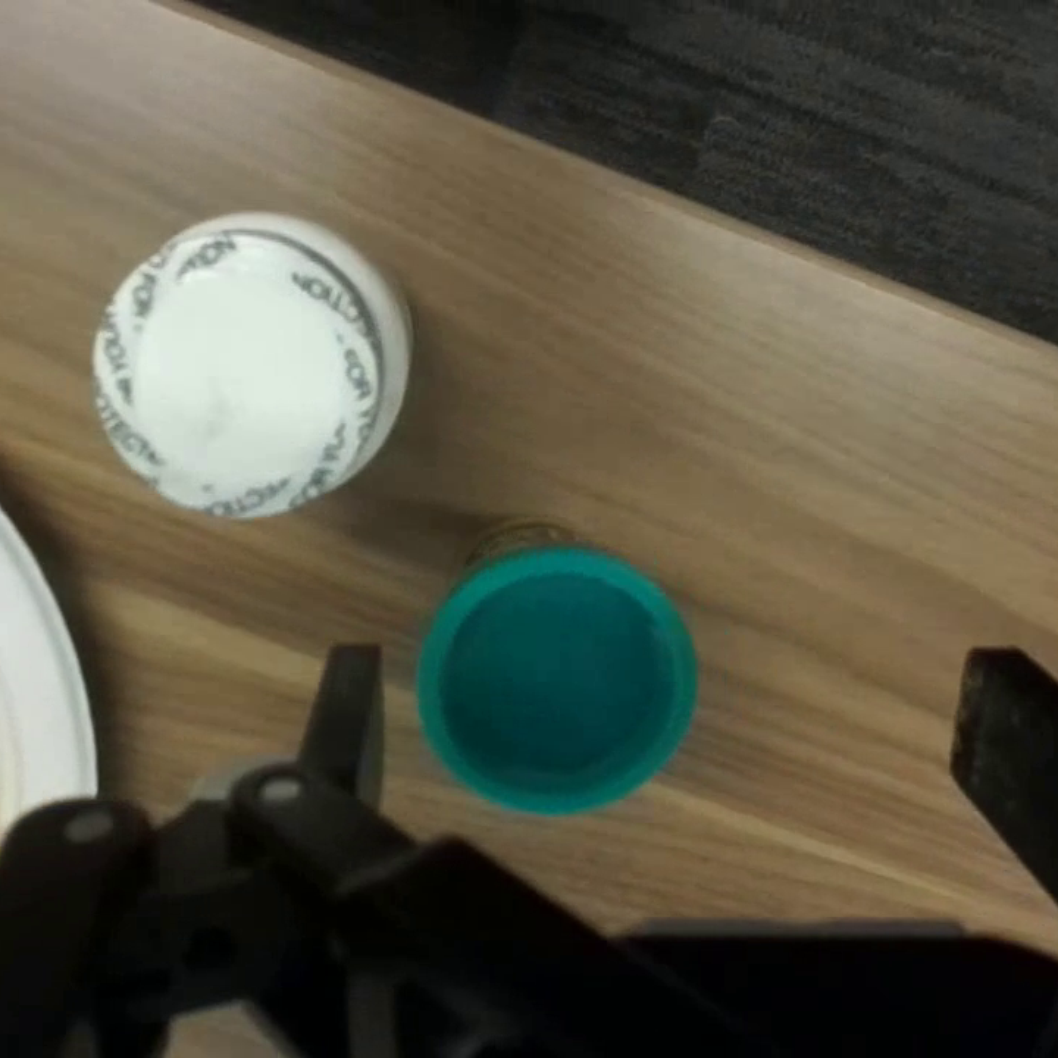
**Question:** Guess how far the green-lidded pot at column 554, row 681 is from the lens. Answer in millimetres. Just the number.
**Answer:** 199

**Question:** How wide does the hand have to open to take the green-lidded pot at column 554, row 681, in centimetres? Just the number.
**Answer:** 5.1

